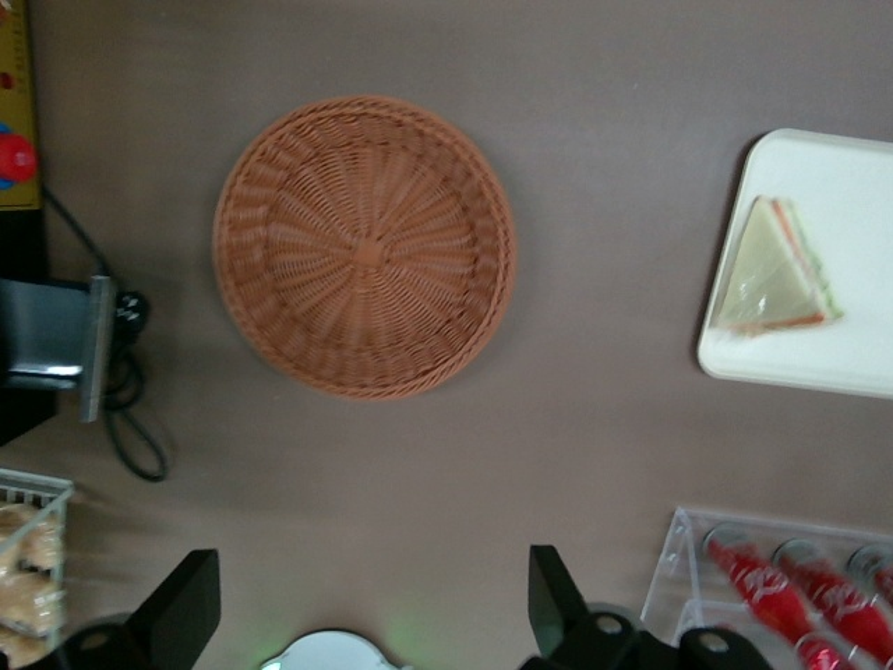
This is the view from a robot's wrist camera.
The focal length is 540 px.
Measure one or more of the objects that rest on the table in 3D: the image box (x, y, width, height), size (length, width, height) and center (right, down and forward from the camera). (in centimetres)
- round wicker basket: [213, 96, 302, 303], [28.2, 28.1, 5.7], [-7.9, -8.2, 55.2] cm

